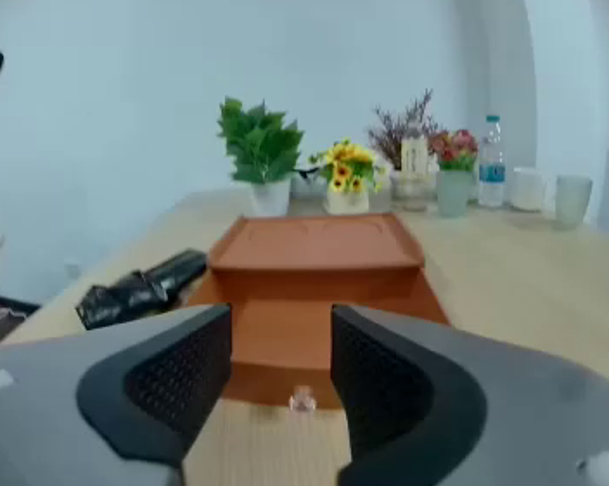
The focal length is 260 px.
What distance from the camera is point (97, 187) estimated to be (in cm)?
95.0

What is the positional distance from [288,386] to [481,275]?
0.323 m

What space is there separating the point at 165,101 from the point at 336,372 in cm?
109.4

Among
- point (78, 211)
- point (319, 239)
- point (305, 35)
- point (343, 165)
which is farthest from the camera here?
point (78, 211)

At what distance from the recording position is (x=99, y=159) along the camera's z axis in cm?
90.3

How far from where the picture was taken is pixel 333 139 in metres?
0.956

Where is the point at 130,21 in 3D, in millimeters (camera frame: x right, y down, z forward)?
(-709, -859, 674)

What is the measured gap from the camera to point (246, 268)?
0.304 m

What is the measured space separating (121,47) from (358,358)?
4.179ft

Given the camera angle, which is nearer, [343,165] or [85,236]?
[343,165]

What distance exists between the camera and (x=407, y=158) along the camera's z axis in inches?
22.70

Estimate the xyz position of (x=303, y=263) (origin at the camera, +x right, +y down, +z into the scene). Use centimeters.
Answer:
(-0.1, 2.4, 30.2)

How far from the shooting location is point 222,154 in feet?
3.116

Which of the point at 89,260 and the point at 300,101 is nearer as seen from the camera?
the point at 300,101

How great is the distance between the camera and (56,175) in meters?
0.903

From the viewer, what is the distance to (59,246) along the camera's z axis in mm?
1032

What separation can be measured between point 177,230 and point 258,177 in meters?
0.253

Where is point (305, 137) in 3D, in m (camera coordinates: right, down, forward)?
(0.007, -0.404, 0.946)

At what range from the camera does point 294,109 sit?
0.898 metres

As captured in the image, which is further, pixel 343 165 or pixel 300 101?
pixel 300 101

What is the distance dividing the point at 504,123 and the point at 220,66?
119.4 centimetres

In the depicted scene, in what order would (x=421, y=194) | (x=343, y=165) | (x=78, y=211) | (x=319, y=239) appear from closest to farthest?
1. (x=319, y=239)
2. (x=343, y=165)
3. (x=421, y=194)
4. (x=78, y=211)

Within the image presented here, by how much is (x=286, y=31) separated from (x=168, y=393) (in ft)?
3.535
